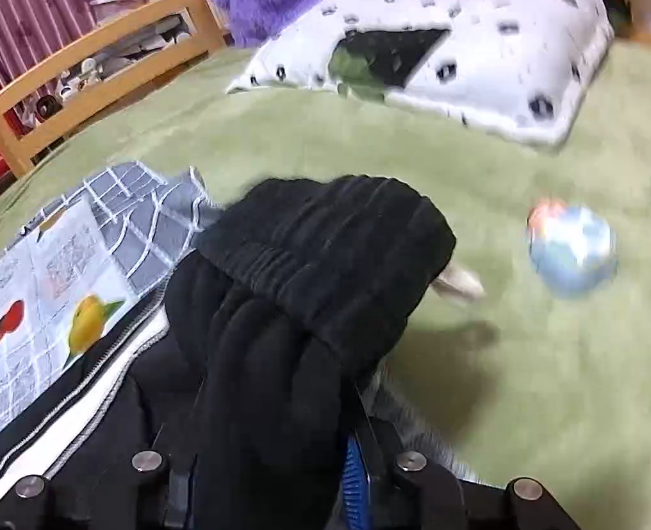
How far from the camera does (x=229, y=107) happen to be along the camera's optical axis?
66.8 centimetres

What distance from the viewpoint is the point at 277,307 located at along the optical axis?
0.11 metres

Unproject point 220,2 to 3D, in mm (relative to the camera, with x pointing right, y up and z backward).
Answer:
(-262, 725, -885)

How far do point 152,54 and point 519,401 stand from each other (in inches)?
45.44

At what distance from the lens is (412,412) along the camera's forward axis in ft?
0.62

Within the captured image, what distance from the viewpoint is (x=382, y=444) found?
87 mm

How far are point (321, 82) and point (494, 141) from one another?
1.106ft

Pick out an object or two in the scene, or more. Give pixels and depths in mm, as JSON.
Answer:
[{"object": "green blanket", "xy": [592, 362], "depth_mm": 177}, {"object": "small ball", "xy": [573, 246], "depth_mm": 210}, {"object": "pants", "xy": [310, 265], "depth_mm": 116}, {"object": "patterned pillow", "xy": [451, 47], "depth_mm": 401}, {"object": "striped leg", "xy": [15, 458], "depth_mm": 191}]

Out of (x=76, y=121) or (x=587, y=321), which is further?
(x=76, y=121)

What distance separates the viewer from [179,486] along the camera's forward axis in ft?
0.22

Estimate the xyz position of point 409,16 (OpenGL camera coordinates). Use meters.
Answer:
(0.160, 0.437, -0.589)

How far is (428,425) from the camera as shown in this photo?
0.595 feet

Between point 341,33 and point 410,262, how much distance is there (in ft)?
1.97

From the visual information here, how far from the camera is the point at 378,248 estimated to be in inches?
4.73

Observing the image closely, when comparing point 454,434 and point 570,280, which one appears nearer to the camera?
point 454,434

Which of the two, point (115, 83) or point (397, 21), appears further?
point (115, 83)

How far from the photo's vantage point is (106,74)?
58.76 inches

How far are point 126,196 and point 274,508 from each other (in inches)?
17.93
